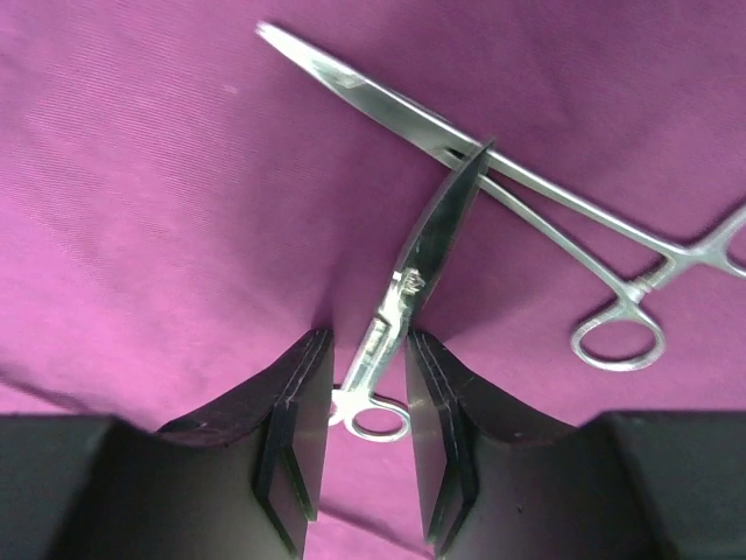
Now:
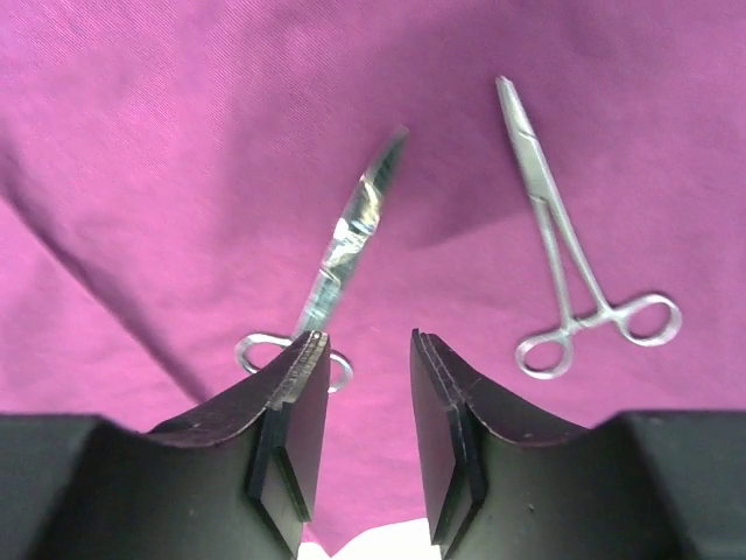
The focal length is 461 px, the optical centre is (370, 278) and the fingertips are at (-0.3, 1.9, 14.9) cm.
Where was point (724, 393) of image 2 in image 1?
out of view
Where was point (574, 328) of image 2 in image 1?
[637, 294]
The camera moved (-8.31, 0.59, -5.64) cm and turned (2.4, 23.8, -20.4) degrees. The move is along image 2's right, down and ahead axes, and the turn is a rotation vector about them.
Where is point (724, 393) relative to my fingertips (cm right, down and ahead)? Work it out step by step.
Same point in image 1: out of view, so can't triangulate
Depth ≈ 22.9 cm
Right of the camera ≈ 17.9 cm
Down from the camera ≈ 5.8 cm
Offset = (right, down, depth) - fingertips = (17.9, 5.8, 22.9) - (-0.3, 1.9, 14.9) = (18.2, 3.9, 8.0) cm
If I closed now, would that point be between the fingertips? no
